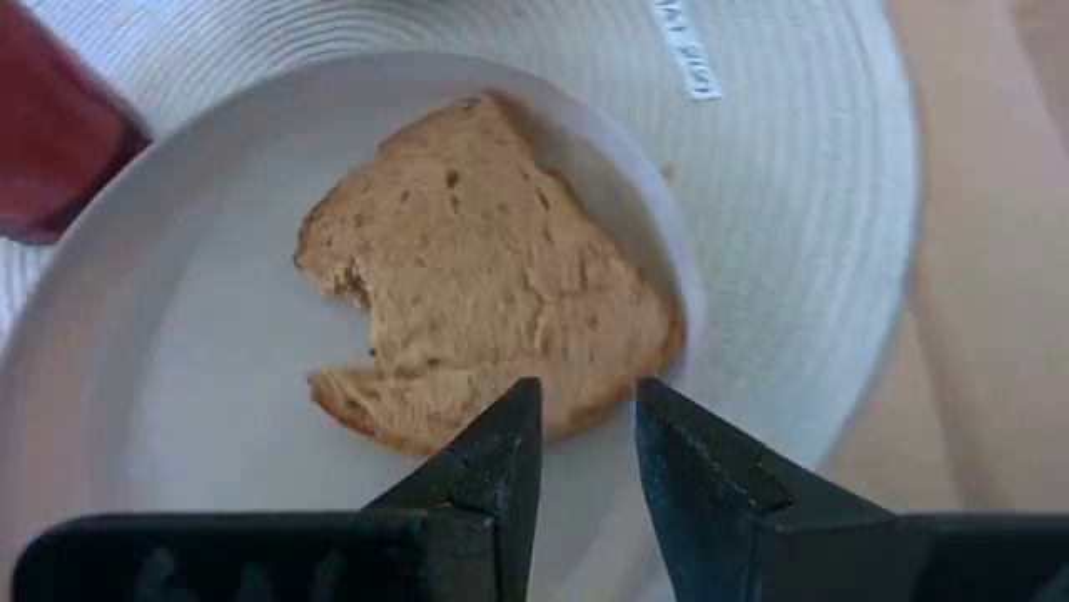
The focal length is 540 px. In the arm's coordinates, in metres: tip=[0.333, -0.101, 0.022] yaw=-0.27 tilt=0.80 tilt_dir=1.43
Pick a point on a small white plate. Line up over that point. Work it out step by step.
Small white plate: at (167, 385)
Spot straight below the gripper: (593, 423)
Error right in the image ≈ -0.123 m
Error up in the image ≈ 0.017 m
Image right, in the arm's axes = (cos(yaw), sin(yaw)) = (cos(-0.27), sin(-0.27)) = (0.964, -0.267)
Image up, in the arm's axes = (-sin(yaw), cos(yaw)) = (0.267, 0.964)
Move = error right * image right + error up * image up = -0.123 * (0.964, -0.267) + 0.017 * (0.267, 0.964) = (-0.114, 0.049) m
New position = tip + move = (0.333, -0.101) + (-0.114, 0.049) = (0.219, -0.052) m
Distance to move = sqrt((-0.114)^2 + 0.049^2) = 0.124 m
Lined up already (within 0.02 m)? 0.124 >= 0.02, so no
